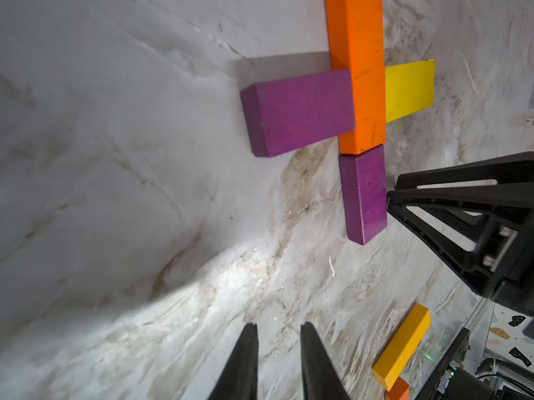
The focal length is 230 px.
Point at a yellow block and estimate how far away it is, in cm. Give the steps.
Pixel: (405, 341)
Endpoints: (379, 382), (425, 307)
Span in pixels = √((425 − 379)² + (382 − 307)²) = 88 px
Physical span ≈ 9.2 cm
Distance = focal length × physical span ÷ span in pixels = 230 × 9.2 ÷ 88 = 24.0 cm
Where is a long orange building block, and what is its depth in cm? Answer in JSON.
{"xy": [355, 14], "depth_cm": 11.2}
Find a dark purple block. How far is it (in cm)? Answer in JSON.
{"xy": [299, 111], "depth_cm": 10.3}
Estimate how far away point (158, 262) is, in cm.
9.6
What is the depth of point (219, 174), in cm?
10.3
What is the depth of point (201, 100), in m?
0.093
